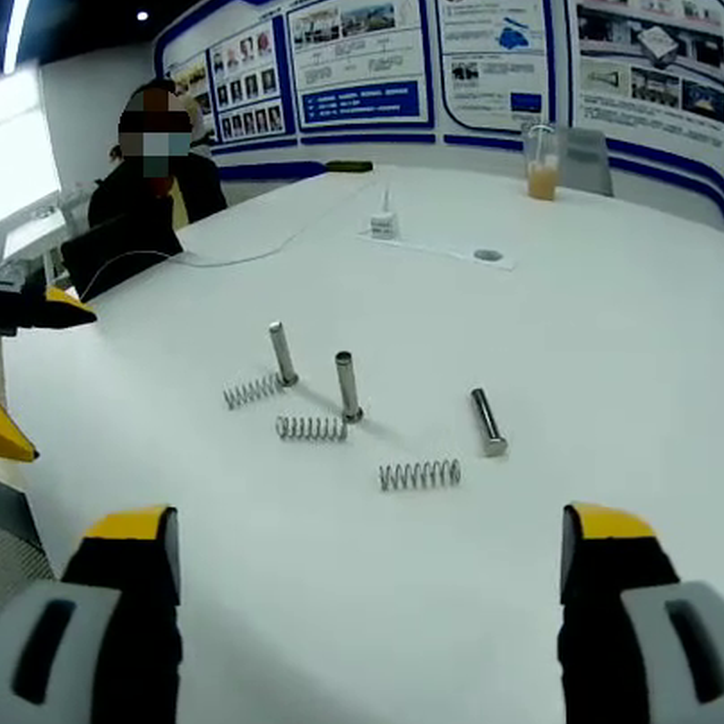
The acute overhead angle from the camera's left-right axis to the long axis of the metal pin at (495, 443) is 85°.
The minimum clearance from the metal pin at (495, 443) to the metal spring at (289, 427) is 0.10 m.
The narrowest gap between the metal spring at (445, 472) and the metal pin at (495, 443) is 0.02 m.
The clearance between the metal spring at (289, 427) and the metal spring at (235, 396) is 0.04 m.
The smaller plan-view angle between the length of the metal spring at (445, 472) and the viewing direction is 88°.
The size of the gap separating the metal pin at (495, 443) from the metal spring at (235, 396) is 0.16 m.
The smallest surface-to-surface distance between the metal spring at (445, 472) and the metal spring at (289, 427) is 0.04 m.
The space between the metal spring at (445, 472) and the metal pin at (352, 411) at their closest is 0.05 m.
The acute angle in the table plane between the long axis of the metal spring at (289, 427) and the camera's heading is 81°.
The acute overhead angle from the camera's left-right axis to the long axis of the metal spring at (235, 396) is 30°.
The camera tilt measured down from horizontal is 39°.
